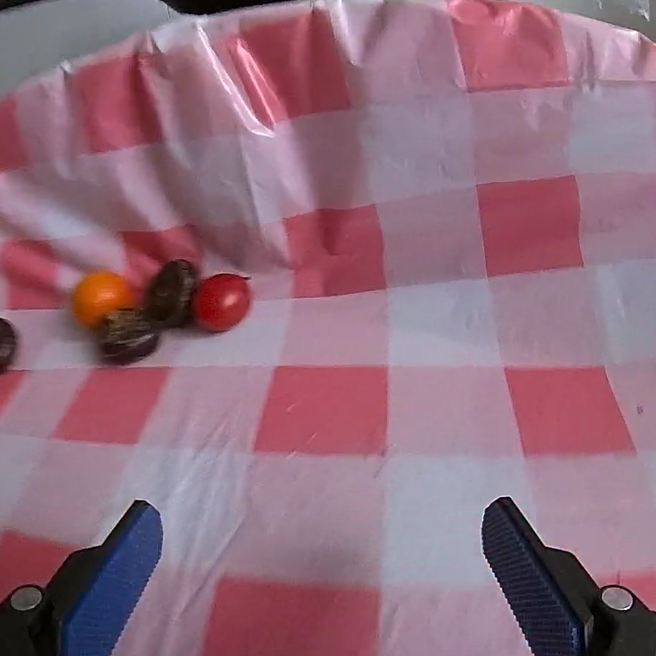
[request] the red tomato @ (221, 302), width
In centimeters, please.
[reply] 3.4cm.
[request] Give the depth of the red-and-white checked cloth @ (546, 262) relative to the camera. In centimeters, please.
[reply] 22.0cm.
[request] Say how far the dark fruit @ (172, 289) is from the red-and-white checked cloth @ (546, 262). In centimeters, please.
[reply] 21.3cm.
[request] Estimate how far from the lens the red tomato @ (221, 302) is. In centimeters, please.
[reply] 23.9cm.
